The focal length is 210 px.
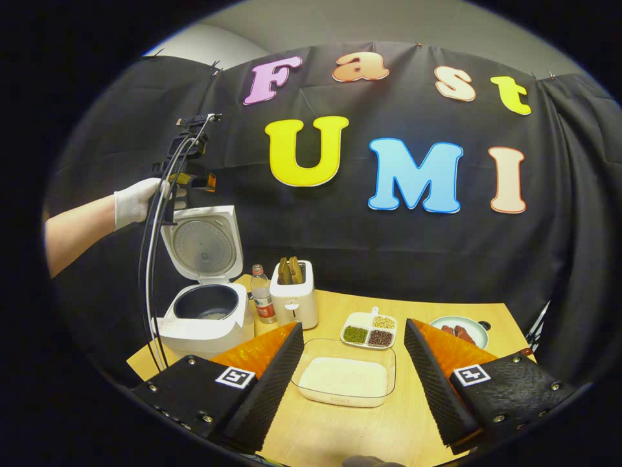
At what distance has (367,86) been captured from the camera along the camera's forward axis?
59.2cm

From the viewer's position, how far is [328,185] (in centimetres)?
74.4

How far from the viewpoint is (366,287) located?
0.797 m

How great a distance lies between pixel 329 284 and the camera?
84.7cm

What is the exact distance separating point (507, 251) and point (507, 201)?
231mm

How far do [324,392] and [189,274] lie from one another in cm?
51.1

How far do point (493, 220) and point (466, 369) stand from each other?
797 mm

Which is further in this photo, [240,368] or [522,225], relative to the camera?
[522,225]

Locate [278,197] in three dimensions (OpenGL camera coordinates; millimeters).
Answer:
(-132, 161, -817)

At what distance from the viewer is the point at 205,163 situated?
881 millimetres

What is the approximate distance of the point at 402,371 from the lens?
357 millimetres

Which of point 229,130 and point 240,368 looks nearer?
point 240,368

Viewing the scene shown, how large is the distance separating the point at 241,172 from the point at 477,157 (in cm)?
95.1

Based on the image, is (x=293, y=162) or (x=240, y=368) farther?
(x=293, y=162)

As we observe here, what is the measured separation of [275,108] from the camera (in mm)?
724

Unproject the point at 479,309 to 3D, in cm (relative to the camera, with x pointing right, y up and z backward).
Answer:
(56.7, -30.7, -50.1)

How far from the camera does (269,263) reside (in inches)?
35.66
